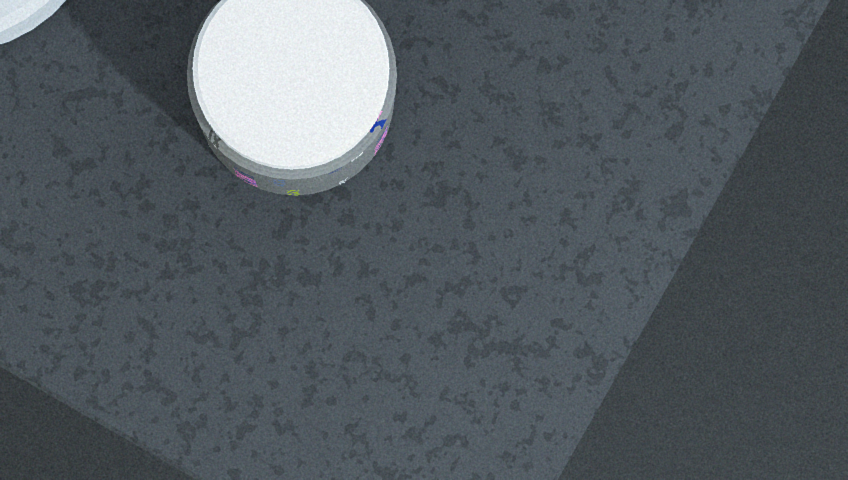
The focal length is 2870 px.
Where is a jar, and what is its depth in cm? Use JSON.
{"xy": [293, 90], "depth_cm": 107.3}
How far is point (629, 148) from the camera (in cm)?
117.0
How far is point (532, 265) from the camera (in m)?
1.166
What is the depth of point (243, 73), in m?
1.073
